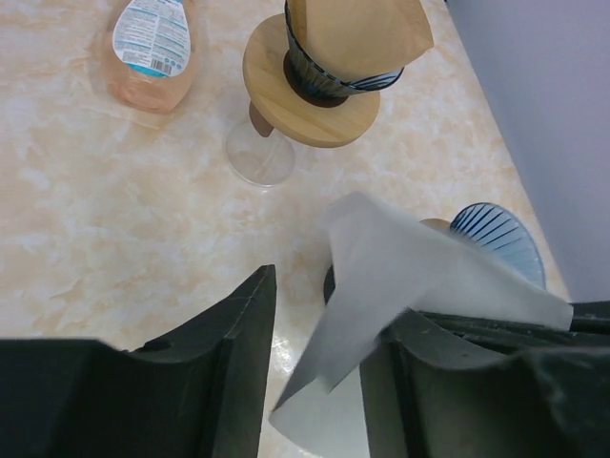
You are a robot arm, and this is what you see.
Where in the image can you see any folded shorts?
No folded shorts in this image
Say whether the point at (x=321, y=31) sits closer to the lens than the dark ribbed dripper @ (x=501, y=239) does.
Yes
